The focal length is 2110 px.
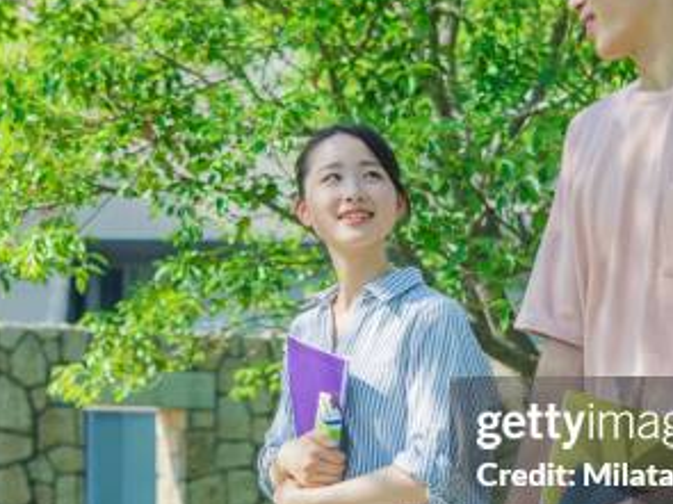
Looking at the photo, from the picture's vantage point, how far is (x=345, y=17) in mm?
7924

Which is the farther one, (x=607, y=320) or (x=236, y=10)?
(x=236, y=10)

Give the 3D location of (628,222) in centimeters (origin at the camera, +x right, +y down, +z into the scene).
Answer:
(38, -4, 273)

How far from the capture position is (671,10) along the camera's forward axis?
9.18ft

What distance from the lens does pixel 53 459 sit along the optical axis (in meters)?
15.3

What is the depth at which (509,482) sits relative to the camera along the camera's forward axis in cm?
287

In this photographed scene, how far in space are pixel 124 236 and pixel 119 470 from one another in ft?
12.4

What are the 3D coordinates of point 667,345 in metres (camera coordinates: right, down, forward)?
(0.42, 0.12, 2.65)

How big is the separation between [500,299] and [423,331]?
4417 millimetres

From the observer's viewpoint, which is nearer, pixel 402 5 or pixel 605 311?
pixel 605 311

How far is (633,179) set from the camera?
2735mm

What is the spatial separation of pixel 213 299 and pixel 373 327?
16.5 feet

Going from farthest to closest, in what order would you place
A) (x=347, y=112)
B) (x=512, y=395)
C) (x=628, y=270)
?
(x=512, y=395), (x=347, y=112), (x=628, y=270)

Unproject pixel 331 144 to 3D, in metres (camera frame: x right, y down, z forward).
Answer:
(-0.01, -0.19, 3.77)

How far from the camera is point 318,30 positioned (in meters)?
7.73

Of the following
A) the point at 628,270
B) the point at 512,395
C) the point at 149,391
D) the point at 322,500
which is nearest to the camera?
the point at 628,270

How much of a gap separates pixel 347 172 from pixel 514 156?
3.71 meters

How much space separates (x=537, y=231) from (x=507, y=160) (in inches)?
30.8

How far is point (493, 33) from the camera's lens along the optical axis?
7.89 metres

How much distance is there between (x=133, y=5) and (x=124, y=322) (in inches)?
53.9

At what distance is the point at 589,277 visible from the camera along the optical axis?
2.81 metres

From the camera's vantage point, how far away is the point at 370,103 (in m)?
7.72

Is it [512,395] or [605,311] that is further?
[512,395]
